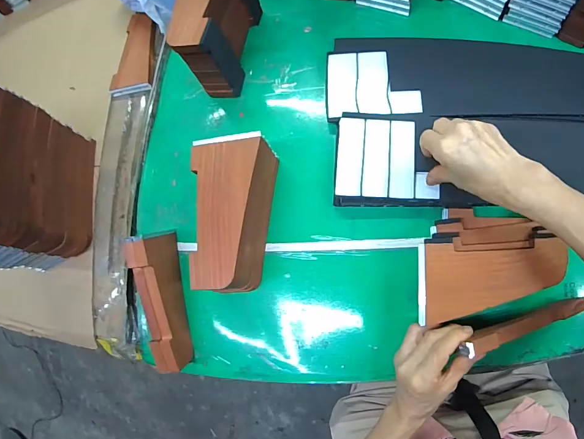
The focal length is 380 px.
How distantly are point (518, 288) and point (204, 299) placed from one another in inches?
13.73

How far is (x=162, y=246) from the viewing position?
1.400ft

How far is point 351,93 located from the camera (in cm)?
42.1

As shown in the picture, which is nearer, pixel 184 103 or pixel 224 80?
pixel 224 80

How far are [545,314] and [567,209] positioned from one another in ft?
0.438

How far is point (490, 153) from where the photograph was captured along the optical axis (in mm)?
287

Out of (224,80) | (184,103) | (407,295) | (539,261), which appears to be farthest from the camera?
(184,103)

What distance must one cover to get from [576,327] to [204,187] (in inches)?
17.63

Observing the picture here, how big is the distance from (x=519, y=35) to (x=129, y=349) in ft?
2.173

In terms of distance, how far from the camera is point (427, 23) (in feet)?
1.434

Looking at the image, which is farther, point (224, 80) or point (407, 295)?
point (224, 80)

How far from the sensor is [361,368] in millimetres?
388

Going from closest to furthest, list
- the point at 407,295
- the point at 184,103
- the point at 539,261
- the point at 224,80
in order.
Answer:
the point at 539,261 < the point at 407,295 < the point at 224,80 < the point at 184,103

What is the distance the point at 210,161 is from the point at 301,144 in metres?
0.115

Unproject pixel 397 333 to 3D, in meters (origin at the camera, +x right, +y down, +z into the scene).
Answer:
(0.110, 0.126, 0.385)

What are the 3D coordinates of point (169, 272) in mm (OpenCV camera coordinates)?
(-147, 63, 427)

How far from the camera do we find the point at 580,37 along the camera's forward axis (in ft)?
1.178

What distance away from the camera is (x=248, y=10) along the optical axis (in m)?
0.471

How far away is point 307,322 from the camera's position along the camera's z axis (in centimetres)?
40.7

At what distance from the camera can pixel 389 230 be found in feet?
1.314

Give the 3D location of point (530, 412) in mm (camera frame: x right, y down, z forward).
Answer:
(298, 273, 382)

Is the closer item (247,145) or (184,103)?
(247,145)

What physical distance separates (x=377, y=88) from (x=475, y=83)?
4.79 inches
